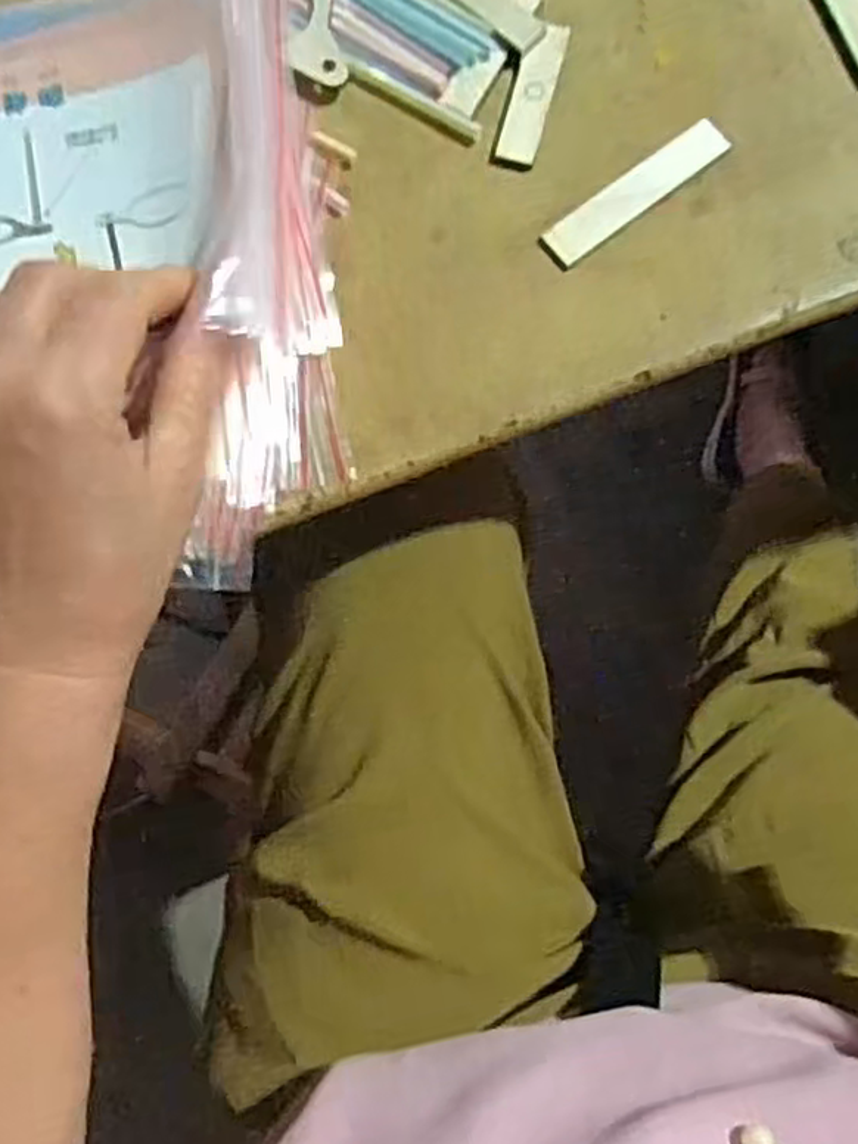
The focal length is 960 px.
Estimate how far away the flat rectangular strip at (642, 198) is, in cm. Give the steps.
Opposite edges: (550, 254), (720, 130)
Actual span ≈ 7.8 cm
Apparent span = √((720 − 550)² + (254 − 130)²) = 210 px
Distance from the camera = focal length × actual span / apparent span = 960 × 7.8 / 210 = 35.7 cm
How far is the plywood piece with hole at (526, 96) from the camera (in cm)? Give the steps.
Opposite edges: (551, 24), (510, 166)
Actual span ≈ 5.6 cm
Apparent span = √((551 − 510)² + (166 − 24)²) = 148 px
Distance from the camera = focal length × actual span / apparent span = 960 × 5.6 / 148 = 36.3 cm
